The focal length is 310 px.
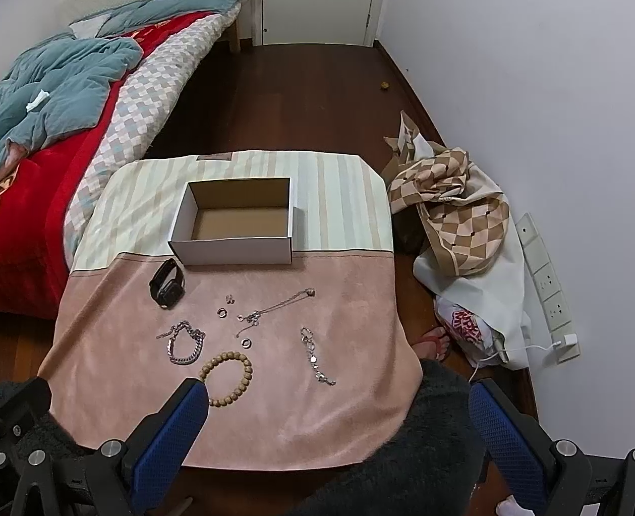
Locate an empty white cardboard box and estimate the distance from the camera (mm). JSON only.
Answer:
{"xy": [235, 249], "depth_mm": 440}

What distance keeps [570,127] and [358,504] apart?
0.92 m

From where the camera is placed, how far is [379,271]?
484 mm

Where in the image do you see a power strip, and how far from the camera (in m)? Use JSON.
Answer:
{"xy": [548, 282], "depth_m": 0.686}

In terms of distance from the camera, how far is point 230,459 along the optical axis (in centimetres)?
32.8

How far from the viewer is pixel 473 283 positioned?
0.79 meters

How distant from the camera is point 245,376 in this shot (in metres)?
0.39

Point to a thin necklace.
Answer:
(274, 307)

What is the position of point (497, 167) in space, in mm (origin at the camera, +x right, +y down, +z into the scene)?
(608, -331, 914)

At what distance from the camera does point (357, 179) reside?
0.57 meters

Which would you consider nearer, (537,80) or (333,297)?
(333,297)

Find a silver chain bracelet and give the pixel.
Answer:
[185,344]

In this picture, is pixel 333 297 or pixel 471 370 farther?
pixel 471 370

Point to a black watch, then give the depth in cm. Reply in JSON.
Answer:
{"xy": [167, 283], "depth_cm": 42.1}

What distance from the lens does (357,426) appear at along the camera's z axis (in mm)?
357

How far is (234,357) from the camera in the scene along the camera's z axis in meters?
0.40

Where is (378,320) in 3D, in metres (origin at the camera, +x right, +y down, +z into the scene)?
(0.089, 0.091, 0.441)

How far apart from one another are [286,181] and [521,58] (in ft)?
2.84

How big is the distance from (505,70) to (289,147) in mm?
934

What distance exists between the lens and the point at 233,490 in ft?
2.08

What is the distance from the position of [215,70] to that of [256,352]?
6.672 ft

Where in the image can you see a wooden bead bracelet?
(228, 377)
